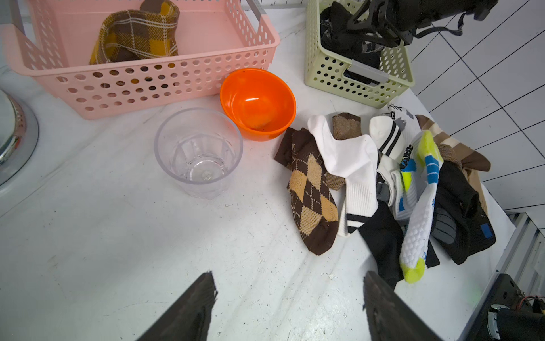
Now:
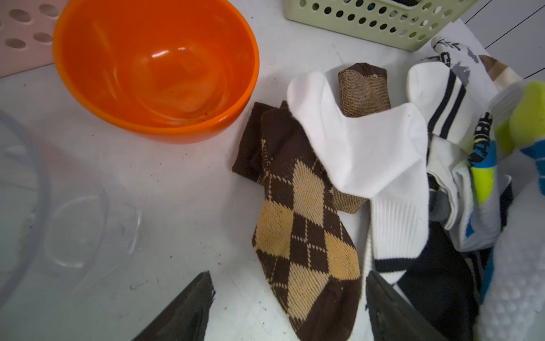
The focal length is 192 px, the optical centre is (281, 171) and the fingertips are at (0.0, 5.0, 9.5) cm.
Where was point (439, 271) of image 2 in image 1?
[383, 229]
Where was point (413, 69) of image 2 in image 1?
[373, 119]
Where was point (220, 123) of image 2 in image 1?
[272, 134]
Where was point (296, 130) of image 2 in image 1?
[310, 140]
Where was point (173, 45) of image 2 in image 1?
[255, 96]
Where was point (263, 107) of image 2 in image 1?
[293, 129]
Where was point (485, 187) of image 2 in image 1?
[407, 182]
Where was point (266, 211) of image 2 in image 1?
[295, 174]
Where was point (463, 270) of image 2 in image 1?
[397, 230]
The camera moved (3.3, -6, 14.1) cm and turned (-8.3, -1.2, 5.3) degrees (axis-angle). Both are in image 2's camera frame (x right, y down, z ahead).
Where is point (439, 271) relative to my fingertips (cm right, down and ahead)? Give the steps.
Same point in image 1: (383, 229)
Lens distortion: small
With the camera's turn undone = (383, 229) rotated by (8.3, 1.2, -5.3) degrees = (389, 191)
Shift in y = 191 - 271 = -80 px
Pixels from centre = 191 - 171 = 20 px
Depth = (focal length * move down - pixels from centre * move ahead) / shift = (192 * (-6) - 20 * 14.1) / (-80) = (-1152 - 282) / (-80) = -1434 / (-80) = 17.9 cm
Right of the camera: about 14.7 cm
Down from the camera: about 8.8 cm
Offset = (right, down, depth) - fingertips = (14.7, 8.8, 17.9) - (0.0, 5.0, 9.5) = (14.7, 3.8, 8.4) cm
Is that point where the fingertips would close? no
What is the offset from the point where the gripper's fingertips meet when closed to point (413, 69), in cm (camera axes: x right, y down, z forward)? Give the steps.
Same point in image 1: (373, 119)
Lens distortion: small
With the camera's turn undone = (373, 119) rotated by (8.3, 1.2, -5.3) degrees = (376, 78)
Shift in x = 376 - 413 = -37 px
Pixels from centre = 376 - 281 = 95 px
Depth = (focal length * move right - pixels from centre * move ahead) / shift = (192 * 3.3 - 95 * 14.1) / (-37) = (633.6 - 1339.5) / (-37) = -705.9 / (-37) = 19.1 cm
Right of the camera: about 13.1 cm
Down from the camera: about -9.5 cm
Offset = (right, down, depth) - fingertips = (13.1, -9.5, 19.1) - (0.0, 5.0, 9.5) = (13.1, -14.5, 9.6) cm
Is that point where the fingertips would close? no
